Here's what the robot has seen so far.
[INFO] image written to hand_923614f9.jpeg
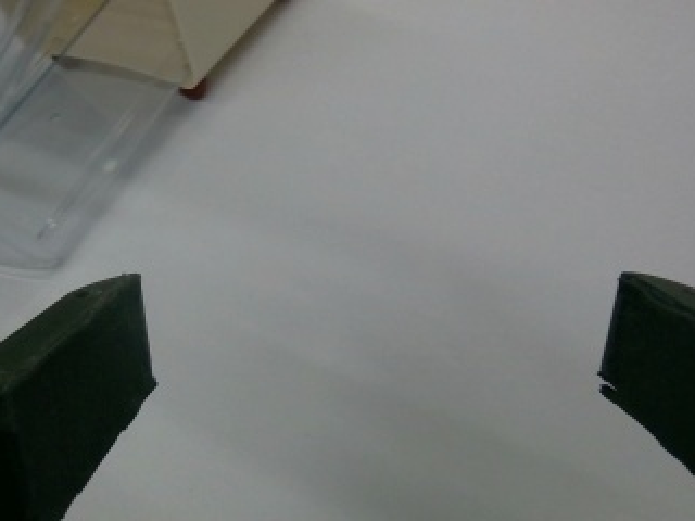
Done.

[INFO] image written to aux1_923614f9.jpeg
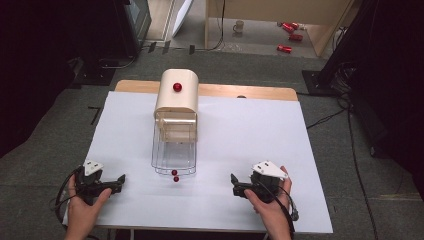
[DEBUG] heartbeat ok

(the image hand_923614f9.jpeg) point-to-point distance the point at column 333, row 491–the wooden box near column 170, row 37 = 22.9 centimeters
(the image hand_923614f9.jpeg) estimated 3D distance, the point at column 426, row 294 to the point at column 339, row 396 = 5.5 centimeters
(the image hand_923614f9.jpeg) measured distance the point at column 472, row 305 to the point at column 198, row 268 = 11.6 centimeters
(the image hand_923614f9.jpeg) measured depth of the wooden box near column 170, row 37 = 24.2 centimeters
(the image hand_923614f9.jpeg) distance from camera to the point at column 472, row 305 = 18.8 centimeters
